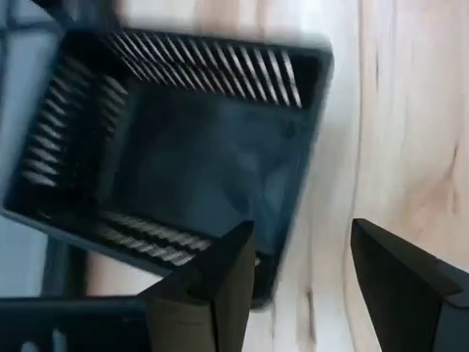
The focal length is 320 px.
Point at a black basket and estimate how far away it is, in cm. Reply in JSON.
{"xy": [171, 133], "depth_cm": 20.5}
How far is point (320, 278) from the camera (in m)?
0.171
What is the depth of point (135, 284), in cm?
19.8
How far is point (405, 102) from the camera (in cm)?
17.2
